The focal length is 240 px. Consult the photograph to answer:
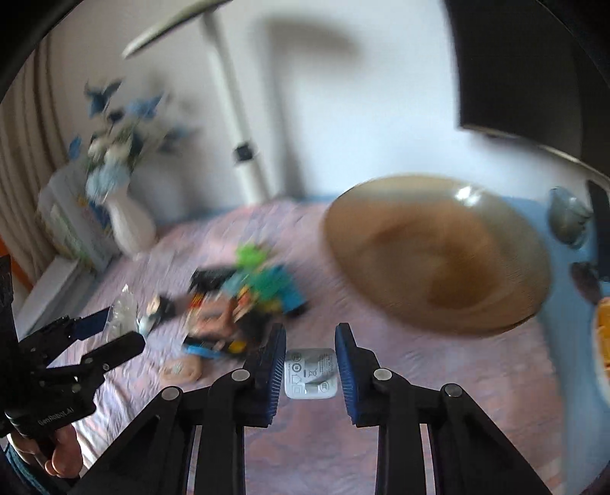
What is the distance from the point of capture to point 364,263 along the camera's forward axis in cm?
26.0

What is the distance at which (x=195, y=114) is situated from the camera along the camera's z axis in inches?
13.49

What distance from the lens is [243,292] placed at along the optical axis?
0.25 m

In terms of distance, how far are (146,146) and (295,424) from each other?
541mm

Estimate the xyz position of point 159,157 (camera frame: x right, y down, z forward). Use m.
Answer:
(-0.338, -0.252, 0.423)

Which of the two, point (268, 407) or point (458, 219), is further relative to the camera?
point (458, 219)

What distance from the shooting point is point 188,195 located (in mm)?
504

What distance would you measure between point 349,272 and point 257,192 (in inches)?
9.78

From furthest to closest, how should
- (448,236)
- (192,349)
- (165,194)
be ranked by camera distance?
(165,194) → (448,236) → (192,349)

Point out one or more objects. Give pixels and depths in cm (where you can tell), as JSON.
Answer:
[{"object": "pink cloth", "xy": [495, 393]}, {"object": "brown bowl", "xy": [439, 255], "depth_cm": 26.6}, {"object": "small white adapter", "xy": [311, 375], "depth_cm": 10.3}, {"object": "vase", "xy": [130, 225], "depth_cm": 36.5}]

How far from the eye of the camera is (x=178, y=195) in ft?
1.66

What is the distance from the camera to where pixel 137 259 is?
1.324ft

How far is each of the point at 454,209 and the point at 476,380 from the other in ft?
0.79

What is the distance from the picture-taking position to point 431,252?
271 millimetres

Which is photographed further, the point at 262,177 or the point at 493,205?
the point at 262,177

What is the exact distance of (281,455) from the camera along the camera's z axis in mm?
139

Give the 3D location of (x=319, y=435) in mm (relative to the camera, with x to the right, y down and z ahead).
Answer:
(11, 131, 148)

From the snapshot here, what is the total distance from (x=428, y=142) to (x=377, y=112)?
108 mm
